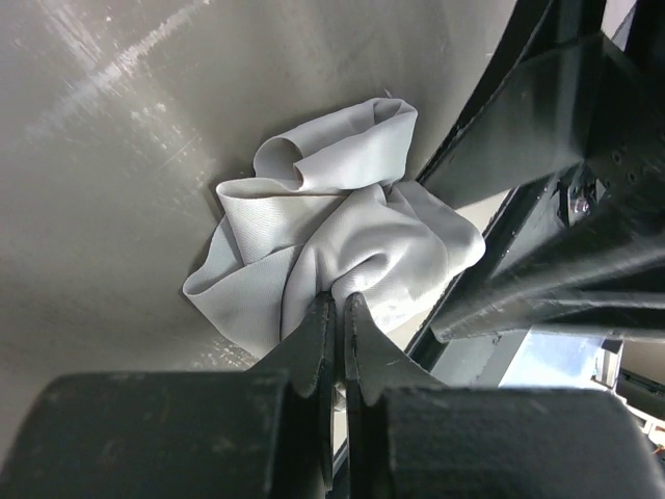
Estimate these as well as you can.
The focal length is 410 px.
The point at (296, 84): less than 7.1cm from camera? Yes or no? no
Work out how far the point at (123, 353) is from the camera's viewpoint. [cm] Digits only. 11.0
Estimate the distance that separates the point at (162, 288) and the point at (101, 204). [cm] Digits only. 2.8
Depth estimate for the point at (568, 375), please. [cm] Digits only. 55.5
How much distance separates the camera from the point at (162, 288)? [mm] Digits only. 112
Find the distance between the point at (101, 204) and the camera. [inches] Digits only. 3.7
